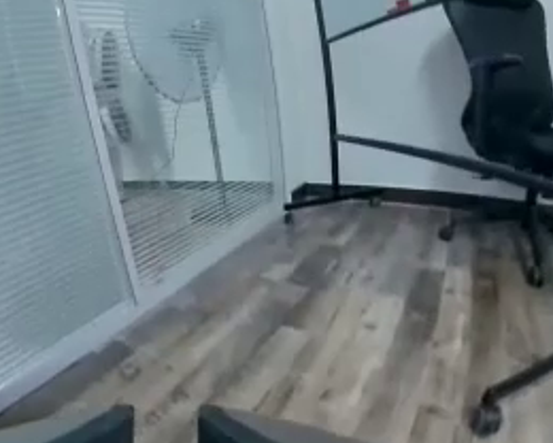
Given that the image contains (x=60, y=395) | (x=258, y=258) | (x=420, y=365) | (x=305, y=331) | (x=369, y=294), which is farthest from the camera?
(x=258, y=258)

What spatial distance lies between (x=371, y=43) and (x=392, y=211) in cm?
81.4

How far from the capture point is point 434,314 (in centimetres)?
86.8

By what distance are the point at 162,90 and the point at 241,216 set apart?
631 millimetres

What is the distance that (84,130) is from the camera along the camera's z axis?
72.3cm

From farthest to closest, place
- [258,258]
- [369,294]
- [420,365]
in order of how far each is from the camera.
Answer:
1. [258,258]
2. [369,294]
3. [420,365]

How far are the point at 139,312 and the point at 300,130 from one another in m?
1.351

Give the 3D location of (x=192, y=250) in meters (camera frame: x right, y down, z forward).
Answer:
(-0.299, 0.104, 1.135)

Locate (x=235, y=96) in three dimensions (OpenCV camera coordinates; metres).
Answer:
(-0.150, -0.511, 1.286)

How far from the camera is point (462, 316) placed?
0.854 m

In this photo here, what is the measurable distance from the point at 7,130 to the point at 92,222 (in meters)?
0.334

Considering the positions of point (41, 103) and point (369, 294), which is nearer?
point (41, 103)

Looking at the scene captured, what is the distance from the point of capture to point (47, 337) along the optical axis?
660 millimetres

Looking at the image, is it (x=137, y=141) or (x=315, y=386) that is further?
(x=137, y=141)

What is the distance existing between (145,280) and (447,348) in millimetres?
861

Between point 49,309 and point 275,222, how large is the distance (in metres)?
1.072

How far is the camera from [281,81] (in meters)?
1.623

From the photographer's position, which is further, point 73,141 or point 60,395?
point 73,141

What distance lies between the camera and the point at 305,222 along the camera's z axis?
59.95 inches

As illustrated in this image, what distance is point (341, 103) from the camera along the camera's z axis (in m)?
1.729

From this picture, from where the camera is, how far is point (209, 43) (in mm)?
1130

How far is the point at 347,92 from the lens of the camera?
5.548ft

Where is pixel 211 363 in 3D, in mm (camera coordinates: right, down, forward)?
(-137, 329, 694)
